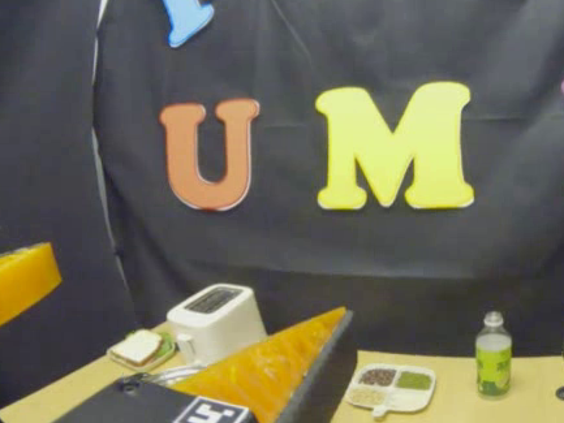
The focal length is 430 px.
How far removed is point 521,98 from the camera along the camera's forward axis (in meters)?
0.74

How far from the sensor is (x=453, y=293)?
86.9 cm

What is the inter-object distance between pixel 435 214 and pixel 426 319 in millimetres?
288

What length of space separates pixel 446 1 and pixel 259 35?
48.0 centimetres

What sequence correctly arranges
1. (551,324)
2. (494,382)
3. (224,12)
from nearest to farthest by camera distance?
1. (494,382)
2. (551,324)
3. (224,12)

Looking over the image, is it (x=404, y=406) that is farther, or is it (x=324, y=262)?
(x=324, y=262)

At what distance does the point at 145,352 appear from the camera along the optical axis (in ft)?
2.86

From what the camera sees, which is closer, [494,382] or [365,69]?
[494,382]

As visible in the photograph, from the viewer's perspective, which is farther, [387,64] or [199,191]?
[199,191]

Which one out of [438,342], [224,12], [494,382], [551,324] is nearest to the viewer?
[494,382]

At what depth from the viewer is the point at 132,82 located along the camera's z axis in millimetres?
1081

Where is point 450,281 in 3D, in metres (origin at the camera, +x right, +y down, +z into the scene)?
(0.360, 0.185, 0.865)

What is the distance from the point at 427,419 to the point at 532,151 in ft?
2.13

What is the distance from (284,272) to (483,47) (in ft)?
2.52

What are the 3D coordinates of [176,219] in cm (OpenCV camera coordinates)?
(-28.8, 3.0, 110.8)

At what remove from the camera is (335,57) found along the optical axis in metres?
0.95

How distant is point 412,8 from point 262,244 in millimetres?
740

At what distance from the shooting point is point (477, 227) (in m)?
0.82

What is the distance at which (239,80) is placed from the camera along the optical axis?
1.03 metres

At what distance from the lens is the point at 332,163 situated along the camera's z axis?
0.97 m

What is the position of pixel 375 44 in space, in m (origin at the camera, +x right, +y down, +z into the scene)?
(0.202, -0.448, 0.907)

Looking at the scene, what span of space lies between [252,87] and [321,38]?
22.0 centimetres

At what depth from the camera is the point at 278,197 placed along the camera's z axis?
3.342 ft
